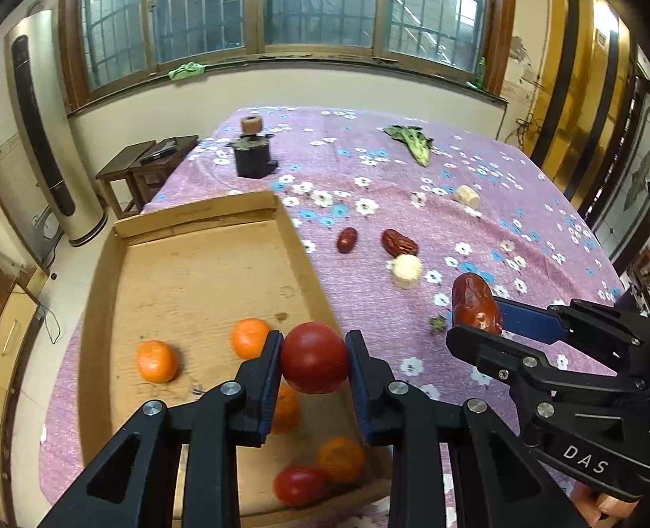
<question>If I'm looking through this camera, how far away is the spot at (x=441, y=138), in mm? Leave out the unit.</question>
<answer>578</answer>
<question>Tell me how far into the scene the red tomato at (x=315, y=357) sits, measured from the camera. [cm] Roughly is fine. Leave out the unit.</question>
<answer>10</answer>
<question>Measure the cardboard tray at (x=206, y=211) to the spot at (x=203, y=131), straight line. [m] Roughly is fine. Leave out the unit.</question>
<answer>1.31</answer>
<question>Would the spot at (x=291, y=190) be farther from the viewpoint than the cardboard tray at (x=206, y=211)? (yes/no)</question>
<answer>yes</answer>
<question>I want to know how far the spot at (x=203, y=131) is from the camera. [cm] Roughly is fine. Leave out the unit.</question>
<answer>124</answer>
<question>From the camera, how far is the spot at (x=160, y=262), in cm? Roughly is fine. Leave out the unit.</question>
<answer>25</answer>
